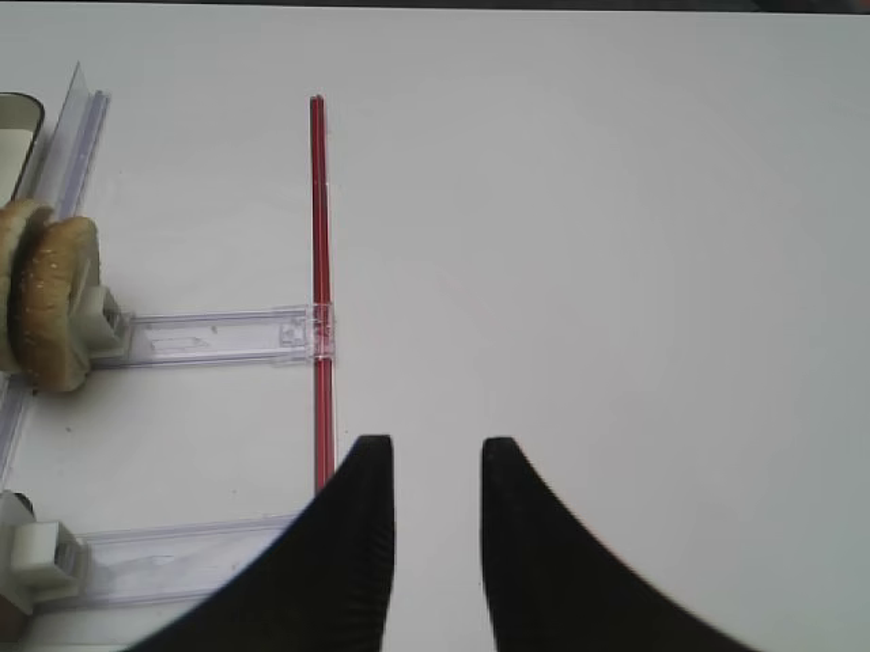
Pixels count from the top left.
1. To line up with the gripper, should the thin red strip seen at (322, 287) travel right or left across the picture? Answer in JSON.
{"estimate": "right"}
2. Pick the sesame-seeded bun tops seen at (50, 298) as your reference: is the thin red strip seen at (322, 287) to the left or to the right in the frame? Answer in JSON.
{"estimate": "right"}
